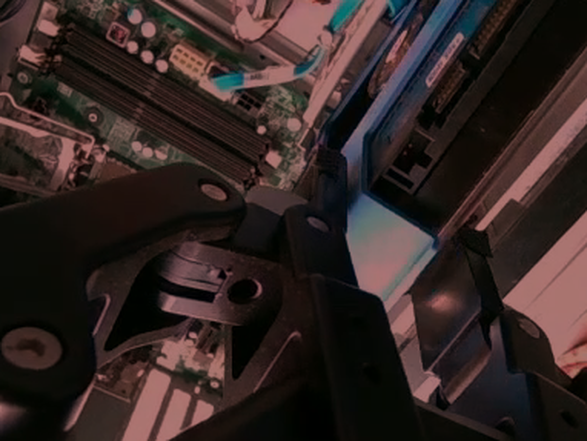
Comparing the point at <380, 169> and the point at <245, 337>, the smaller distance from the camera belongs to the point at <245, 337>.
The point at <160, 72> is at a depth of 375 mm.
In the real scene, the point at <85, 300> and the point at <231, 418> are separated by 23 mm, point to point.
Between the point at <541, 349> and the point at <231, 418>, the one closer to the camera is the point at <231, 418>.
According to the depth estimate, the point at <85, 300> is 76 mm from the camera.
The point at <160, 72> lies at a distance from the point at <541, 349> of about 311 mm.
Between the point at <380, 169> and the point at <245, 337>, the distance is 62 mm.
